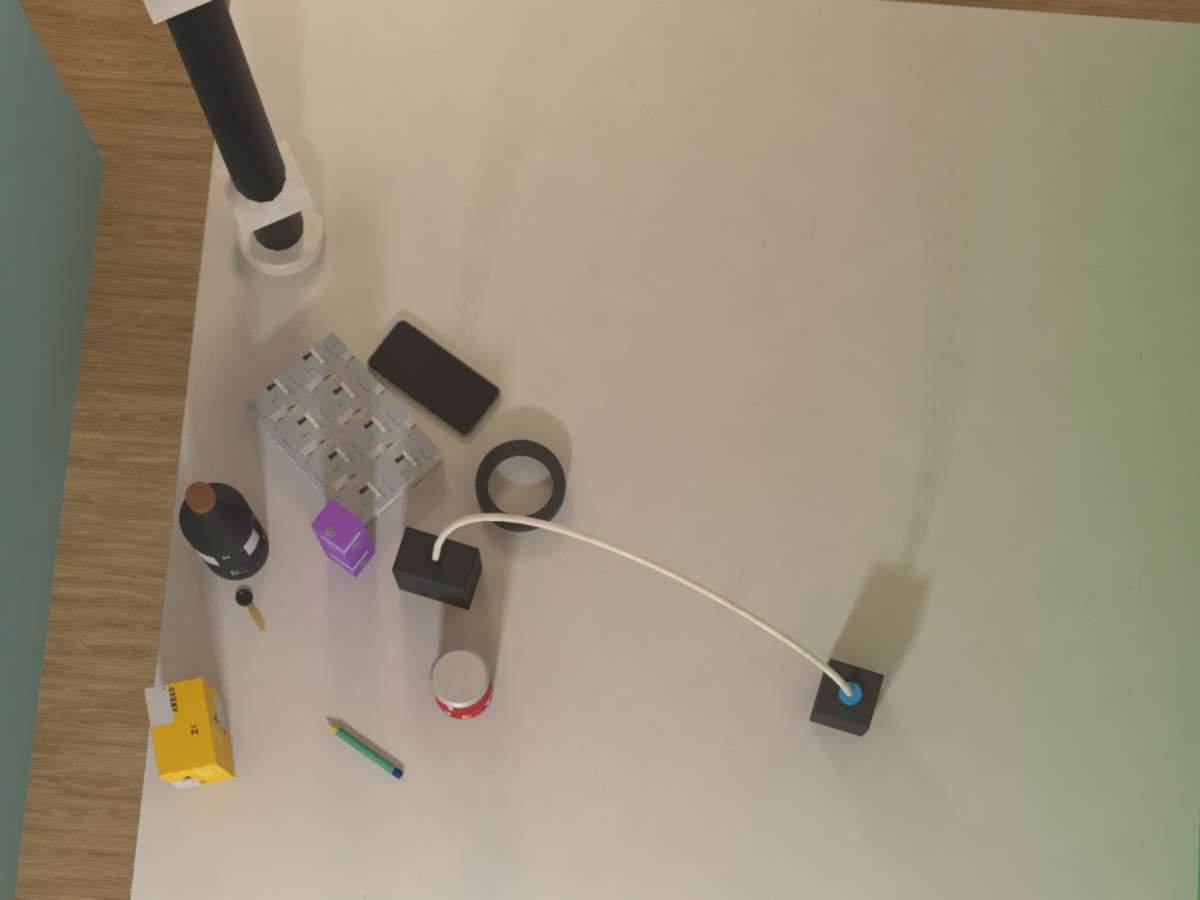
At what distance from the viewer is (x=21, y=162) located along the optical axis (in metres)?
3.45

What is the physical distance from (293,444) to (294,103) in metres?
0.43

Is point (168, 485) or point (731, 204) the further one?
point (168, 485)

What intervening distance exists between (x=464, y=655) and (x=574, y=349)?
1.360ft

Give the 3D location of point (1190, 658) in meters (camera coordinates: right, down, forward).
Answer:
(0.675, 0.238, 2.953)

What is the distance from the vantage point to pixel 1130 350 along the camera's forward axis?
303.1 cm

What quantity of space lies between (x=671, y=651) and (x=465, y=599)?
25.0 cm

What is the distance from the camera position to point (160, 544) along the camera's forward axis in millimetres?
3853

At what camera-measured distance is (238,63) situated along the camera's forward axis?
101.01 inches

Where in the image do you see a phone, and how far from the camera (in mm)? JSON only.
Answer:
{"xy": [433, 378], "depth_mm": 3007}

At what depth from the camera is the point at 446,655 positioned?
282.2 centimetres

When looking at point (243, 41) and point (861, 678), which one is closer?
point (861, 678)

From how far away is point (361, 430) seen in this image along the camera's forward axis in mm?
2966

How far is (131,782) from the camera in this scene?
148.66 inches

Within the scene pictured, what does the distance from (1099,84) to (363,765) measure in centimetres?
119.0

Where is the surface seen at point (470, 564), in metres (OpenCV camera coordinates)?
(-0.142, 0.126, 2.837)

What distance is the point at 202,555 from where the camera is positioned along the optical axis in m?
2.83

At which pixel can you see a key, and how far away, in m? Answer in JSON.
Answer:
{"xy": [247, 602], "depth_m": 2.952}
